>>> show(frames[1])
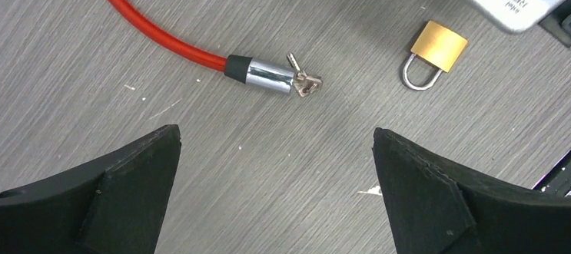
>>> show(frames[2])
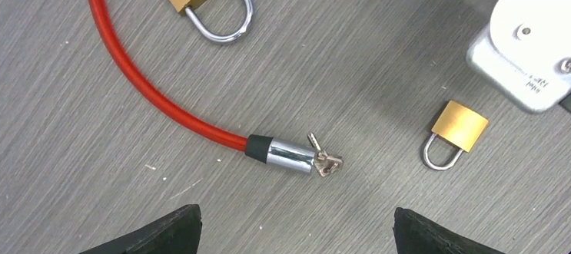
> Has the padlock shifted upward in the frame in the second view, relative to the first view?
No.
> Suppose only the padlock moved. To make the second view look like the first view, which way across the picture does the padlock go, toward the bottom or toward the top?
Toward the top.
